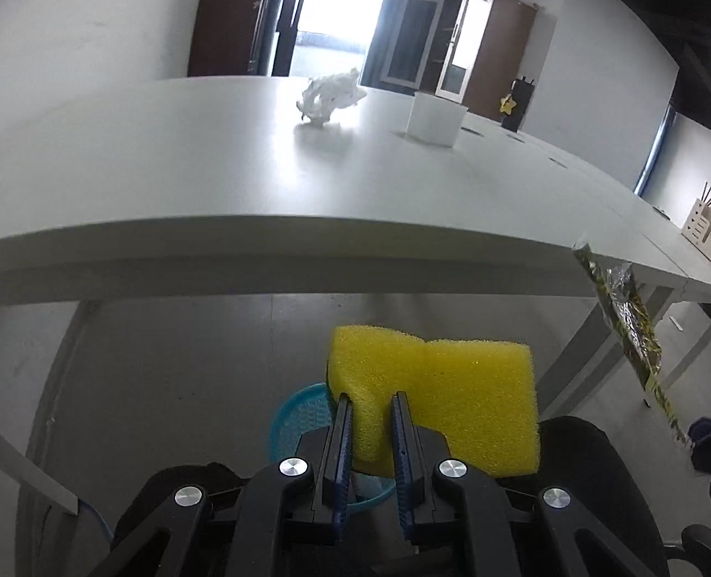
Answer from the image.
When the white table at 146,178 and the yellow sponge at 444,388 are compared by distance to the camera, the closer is the yellow sponge.
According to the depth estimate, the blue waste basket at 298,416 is 665 mm from the camera.
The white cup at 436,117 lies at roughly 368 mm from the camera.
